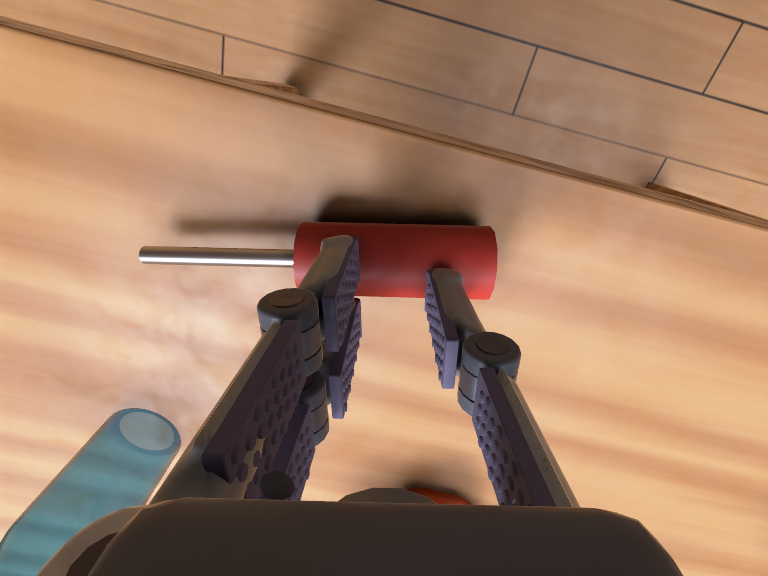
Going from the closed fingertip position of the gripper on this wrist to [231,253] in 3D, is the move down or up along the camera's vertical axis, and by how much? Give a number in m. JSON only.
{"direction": "up", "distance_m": 0.023}

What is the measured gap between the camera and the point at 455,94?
0.798 m

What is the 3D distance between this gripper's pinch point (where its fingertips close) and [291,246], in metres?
0.070

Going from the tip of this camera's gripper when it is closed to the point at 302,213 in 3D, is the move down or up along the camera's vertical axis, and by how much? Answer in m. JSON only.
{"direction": "up", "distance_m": 0.042}

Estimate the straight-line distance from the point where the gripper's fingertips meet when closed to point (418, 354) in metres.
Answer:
0.077

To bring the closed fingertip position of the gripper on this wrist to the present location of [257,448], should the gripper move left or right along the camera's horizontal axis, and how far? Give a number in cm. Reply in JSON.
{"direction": "left", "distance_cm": 2.5}

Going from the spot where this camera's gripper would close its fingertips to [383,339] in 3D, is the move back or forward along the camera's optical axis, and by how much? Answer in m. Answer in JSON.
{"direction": "forward", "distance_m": 0.066}

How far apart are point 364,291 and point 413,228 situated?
33 mm

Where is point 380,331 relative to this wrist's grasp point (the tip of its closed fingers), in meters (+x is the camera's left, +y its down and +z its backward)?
(0.005, 0.014, -0.064)

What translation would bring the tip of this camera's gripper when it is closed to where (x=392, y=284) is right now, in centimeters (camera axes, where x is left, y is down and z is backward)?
(0.0, -1.0, -1.7)

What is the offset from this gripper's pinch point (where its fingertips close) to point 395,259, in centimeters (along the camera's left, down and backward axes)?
(-0.1, -2.0, -1.3)

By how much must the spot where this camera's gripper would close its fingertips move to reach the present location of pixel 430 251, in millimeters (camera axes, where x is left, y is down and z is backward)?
(-15, -23, -13)

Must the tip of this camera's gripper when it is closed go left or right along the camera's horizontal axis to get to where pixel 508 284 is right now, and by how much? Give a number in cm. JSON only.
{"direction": "right", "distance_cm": 5.8}

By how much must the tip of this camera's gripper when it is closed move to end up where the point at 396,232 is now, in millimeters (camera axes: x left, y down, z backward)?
(-2, -31, -17)

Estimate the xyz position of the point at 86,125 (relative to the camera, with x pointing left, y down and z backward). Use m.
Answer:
(0.124, -0.068, -0.155)

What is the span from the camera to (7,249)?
0.182 m

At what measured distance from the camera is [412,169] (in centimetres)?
15.8

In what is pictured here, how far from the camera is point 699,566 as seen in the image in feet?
0.932

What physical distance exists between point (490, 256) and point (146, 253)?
145 millimetres

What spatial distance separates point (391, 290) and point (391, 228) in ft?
0.083
